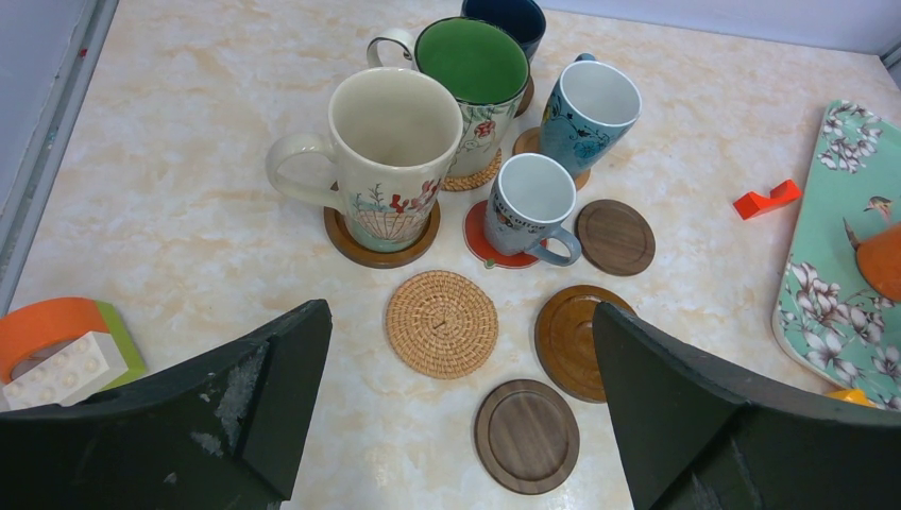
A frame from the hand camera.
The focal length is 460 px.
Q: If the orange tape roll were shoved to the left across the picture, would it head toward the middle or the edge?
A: The edge
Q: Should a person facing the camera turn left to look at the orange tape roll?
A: No
